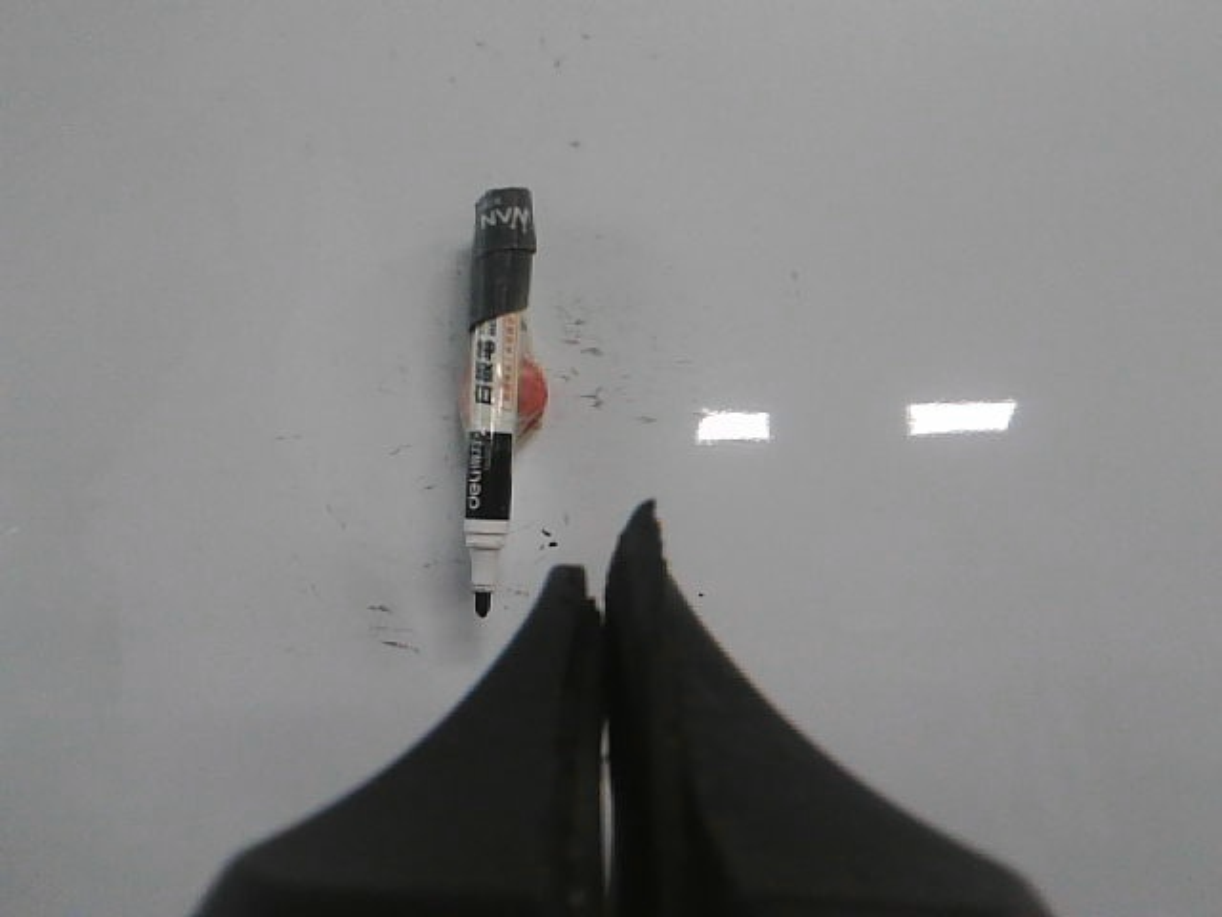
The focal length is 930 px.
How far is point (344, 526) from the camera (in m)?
0.324
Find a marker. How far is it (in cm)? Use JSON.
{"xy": [503, 249], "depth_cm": 30.3}
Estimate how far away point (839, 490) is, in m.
0.320
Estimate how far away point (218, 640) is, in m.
0.321
